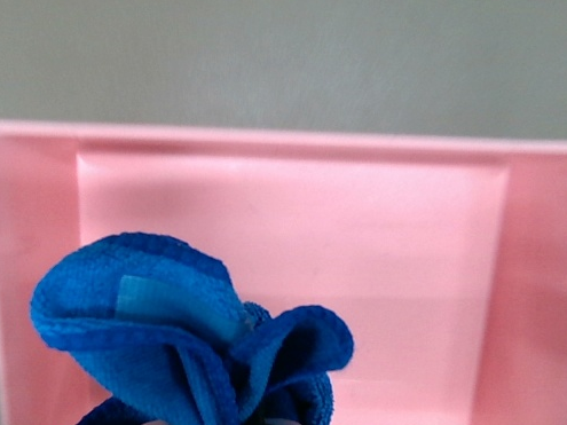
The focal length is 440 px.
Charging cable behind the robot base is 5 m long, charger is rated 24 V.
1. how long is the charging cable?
The charging cable is 5 m long.
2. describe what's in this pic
A bunched-up blue cloth with a lighter blue patch is at the lower left, over a pink tray on a grey surface.
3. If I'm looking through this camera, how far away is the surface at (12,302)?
0.230 m
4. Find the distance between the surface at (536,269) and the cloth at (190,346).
0.247 m
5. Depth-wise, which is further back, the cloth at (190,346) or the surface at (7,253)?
the surface at (7,253)
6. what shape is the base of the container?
It looks rectangular.
